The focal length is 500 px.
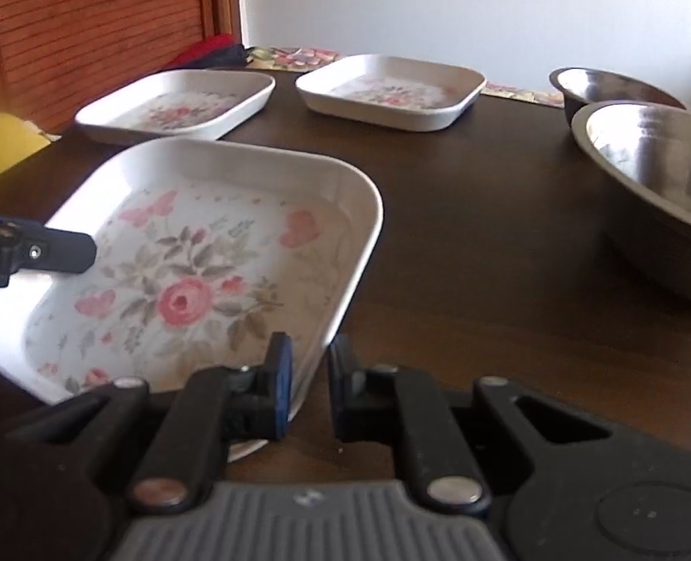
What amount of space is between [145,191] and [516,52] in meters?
2.057

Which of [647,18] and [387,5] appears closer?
[647,18]

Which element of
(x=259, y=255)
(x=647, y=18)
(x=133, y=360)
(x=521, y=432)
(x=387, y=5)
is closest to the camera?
(x=521, y=432)

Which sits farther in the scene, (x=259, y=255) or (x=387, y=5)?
(x=387, y=5)

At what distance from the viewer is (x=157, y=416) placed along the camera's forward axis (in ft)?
0.269

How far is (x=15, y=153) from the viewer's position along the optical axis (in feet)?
1.764

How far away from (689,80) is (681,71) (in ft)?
0.179

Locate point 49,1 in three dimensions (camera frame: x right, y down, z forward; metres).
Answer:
(-0.565, -0.522, 0.716)

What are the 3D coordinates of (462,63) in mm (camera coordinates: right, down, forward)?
(518, -927, 1971)

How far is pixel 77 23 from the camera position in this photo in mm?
803

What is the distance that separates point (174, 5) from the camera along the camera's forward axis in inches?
41.75

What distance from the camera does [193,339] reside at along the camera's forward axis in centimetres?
16.0

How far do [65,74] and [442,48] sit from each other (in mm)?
1620

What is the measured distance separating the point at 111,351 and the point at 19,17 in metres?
0.876

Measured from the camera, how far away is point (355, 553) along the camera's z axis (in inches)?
1.97

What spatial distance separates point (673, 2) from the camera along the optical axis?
1462 mm

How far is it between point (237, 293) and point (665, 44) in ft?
7.180

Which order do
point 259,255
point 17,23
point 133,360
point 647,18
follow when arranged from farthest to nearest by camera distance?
point 647,18, point 17,23, point 259,255, point 133,360

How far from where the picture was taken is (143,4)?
958 mm

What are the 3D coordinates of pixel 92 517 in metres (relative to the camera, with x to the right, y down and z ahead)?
(-0.030, 0.030, 0.050)

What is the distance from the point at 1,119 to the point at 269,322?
0.636 meters

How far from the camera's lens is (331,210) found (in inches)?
7.49

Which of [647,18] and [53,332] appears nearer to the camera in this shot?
[53,332]
